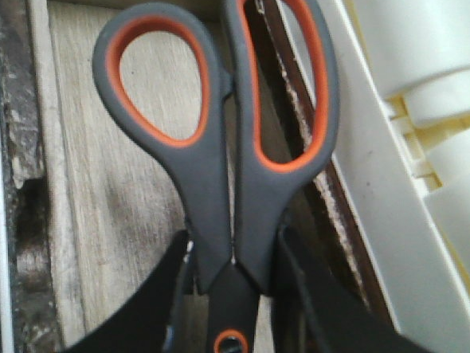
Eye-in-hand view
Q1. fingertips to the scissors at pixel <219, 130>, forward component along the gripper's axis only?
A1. 0.8 cm.

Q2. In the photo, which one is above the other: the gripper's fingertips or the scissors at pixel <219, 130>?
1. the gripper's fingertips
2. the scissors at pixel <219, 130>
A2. 2

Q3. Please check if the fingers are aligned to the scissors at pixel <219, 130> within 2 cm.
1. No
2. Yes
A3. 1

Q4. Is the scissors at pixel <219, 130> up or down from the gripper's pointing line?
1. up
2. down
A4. 1

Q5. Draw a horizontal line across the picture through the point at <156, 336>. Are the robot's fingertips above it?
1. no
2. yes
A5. 2

